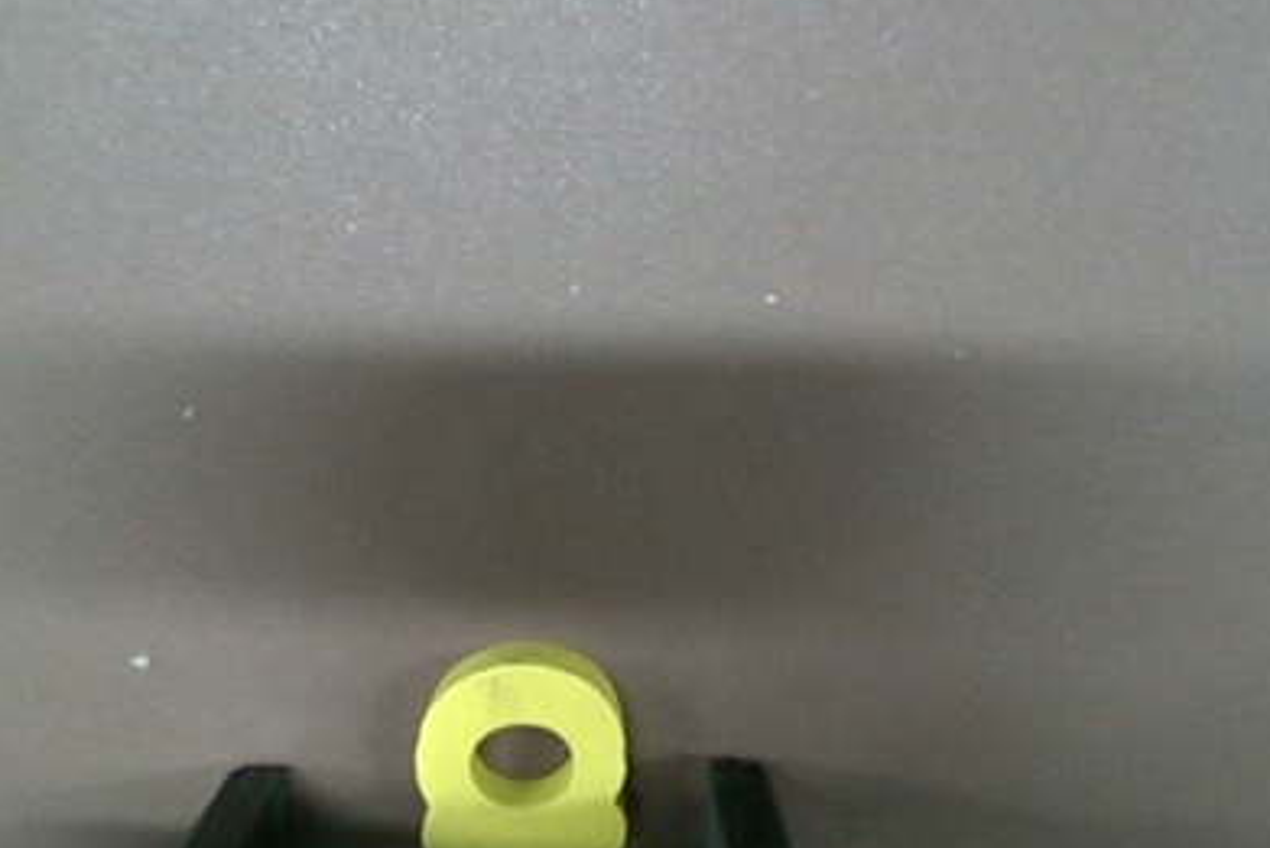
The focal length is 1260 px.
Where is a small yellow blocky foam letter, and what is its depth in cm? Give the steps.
Position in the image: (560, 817)
Endpoints: (417, 757), (625, 757)
Size in the image = 625 - 417 = 208 px
Physical size ~ 2.4 cm
Distance = focal length * physical size / size in the image = 1260 * 2.4 / 208 = 14.5 cm
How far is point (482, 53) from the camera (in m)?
0.143
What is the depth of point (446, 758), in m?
0.146
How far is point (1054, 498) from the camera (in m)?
0.151
